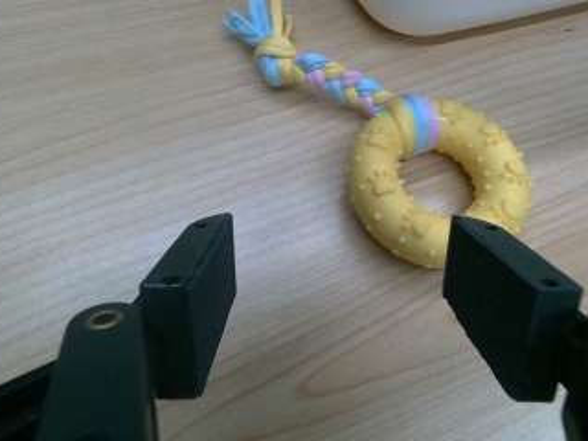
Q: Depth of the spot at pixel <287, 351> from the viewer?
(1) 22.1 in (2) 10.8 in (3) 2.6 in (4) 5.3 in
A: 4
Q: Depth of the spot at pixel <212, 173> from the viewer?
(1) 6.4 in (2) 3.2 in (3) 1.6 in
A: 1
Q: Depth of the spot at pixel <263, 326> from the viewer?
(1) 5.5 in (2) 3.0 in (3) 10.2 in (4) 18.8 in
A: 1
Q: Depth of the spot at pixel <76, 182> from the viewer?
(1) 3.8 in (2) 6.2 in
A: 2
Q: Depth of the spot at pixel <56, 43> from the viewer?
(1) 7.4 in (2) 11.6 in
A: 1
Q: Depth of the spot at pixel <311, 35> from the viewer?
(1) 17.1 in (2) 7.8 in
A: 2
